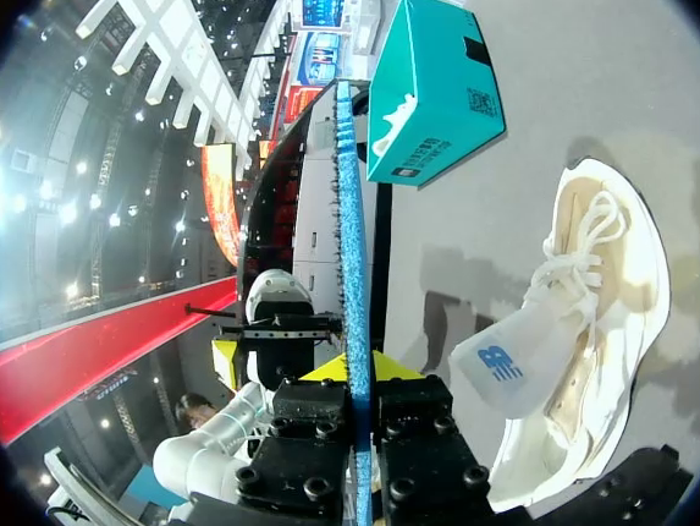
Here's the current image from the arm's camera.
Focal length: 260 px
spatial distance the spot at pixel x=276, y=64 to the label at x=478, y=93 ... 8.35 m
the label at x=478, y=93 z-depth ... 0.27 m
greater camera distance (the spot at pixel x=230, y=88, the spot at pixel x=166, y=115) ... The spot at pixel x=230, y=88
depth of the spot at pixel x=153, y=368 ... 4.28 m
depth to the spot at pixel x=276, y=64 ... 5.87 m
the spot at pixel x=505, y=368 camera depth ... 0.11 m
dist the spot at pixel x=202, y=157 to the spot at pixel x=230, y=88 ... 2.29 m
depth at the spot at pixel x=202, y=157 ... 5.40 m
